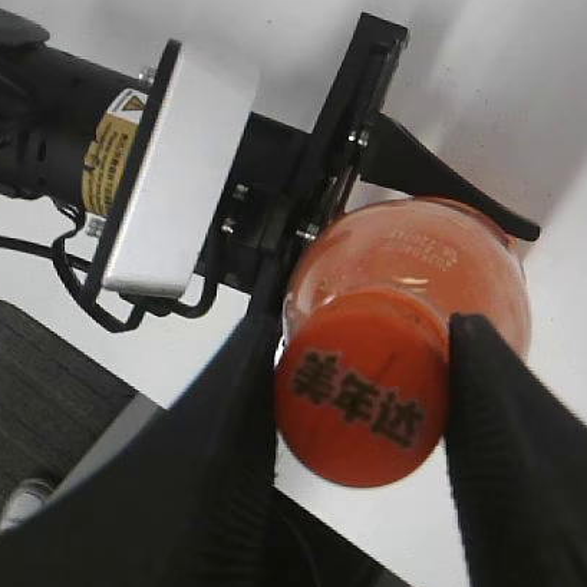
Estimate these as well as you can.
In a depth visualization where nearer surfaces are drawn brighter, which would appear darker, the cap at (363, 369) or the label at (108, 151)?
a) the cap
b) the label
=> b)
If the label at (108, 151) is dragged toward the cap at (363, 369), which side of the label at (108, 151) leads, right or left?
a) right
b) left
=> a)
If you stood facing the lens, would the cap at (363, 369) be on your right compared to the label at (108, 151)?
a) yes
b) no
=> b)
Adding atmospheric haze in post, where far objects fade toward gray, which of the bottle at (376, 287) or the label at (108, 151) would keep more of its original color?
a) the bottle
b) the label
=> a)
